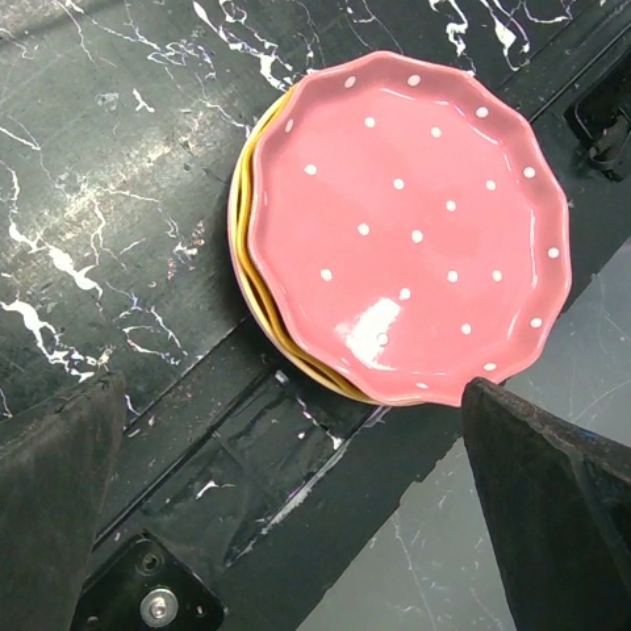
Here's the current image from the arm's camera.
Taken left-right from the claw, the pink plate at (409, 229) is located 64 millimeters to the right.
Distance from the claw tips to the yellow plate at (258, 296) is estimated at 147 millimeters.
